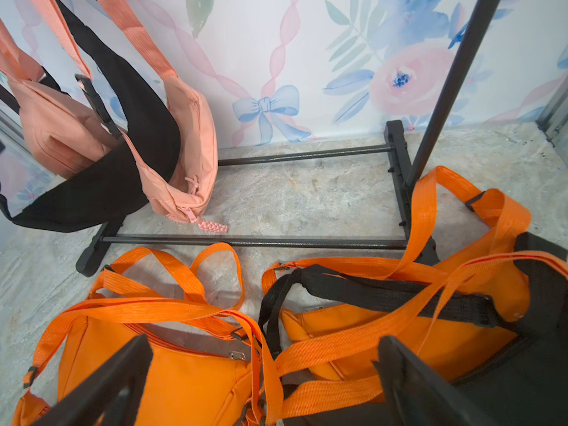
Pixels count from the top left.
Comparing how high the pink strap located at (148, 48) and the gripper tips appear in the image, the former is higher.
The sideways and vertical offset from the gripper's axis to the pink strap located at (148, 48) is 17.1 cm left and 13.3 cm up.
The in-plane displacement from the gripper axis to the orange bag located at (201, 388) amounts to 7.9 cm left and 20.9 cm down.
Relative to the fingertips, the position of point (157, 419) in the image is lower.
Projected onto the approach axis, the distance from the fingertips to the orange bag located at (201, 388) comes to 10.2 cm.
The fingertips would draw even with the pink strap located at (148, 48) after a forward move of 33.6 cm.
